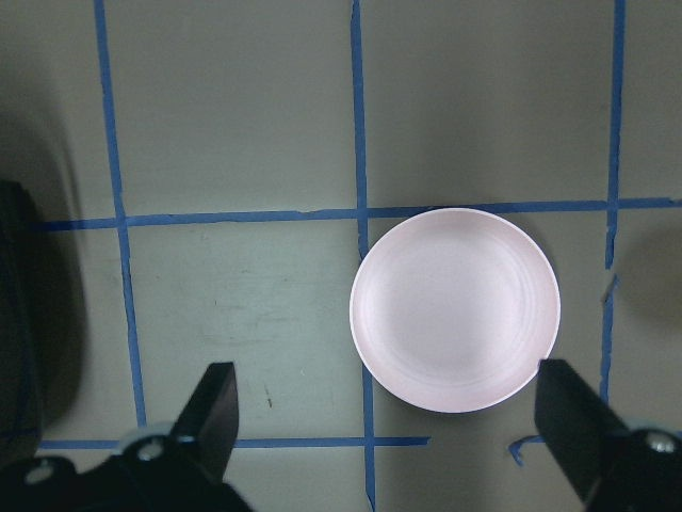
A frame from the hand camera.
Question: how far between point (429, 474) and point (443, 376)
(Unit: m) No need to be exact.
Answer: Approximately 0.11 m

Question: Let me know the depth of point (344, 351). (Unit: m) No need to be exact.
Answer: Approximately 0.51 m

Question: What's the as-the-crow-flies distance from point (344, 351) to point (183, 240)? (Unit: m) No need to be exact.
Answer: Approximately 0.20 m

Question: Along the viewing direction, how far away is point (443, 376)? (Unit: m) No need to be exact.
Answer: Approximately 0.50 m

Question: Please give distance of point (231, 470) from point (278, 434). (Unit: m) No need to be exact.
Answer: Approximately 0.07 m

Question: So how far away from us is point (421, 385) in this picture? (Unit: m) No need to be exact.
Answer: Approximately 0.50 m

